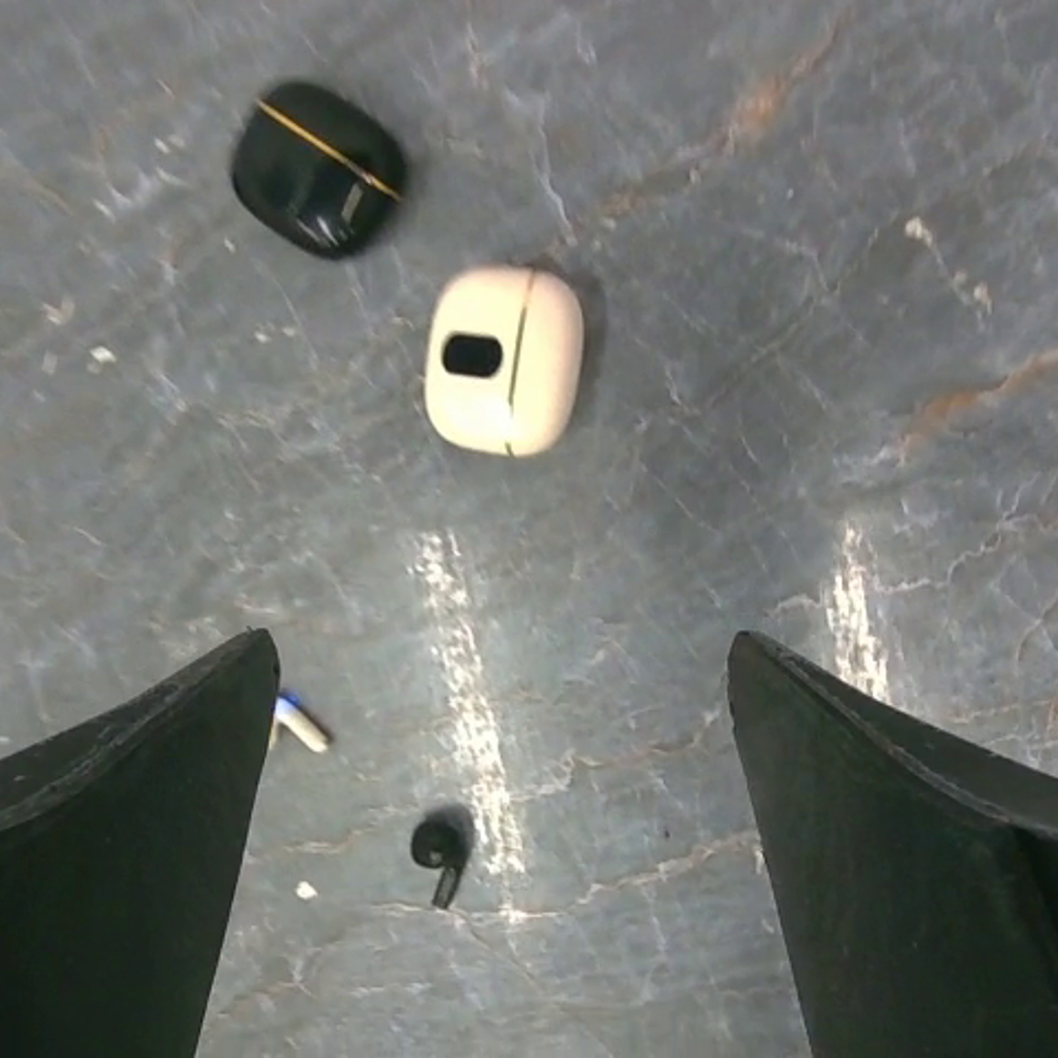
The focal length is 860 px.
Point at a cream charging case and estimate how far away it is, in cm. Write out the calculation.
Position in the image: (508, 325)
Edge pixels: (490, 453), (517, 267)
Apparent size = √((517 - 490)² + (453 - 267)²) = 188 px
Real size ≈ 5.3 cm
Distance from the camera = focal length × real size / apparent size = 860 × 5.3 / 188 = 24.2 cm
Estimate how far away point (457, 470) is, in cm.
27.5
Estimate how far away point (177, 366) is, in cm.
29.7
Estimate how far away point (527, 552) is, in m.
0.271
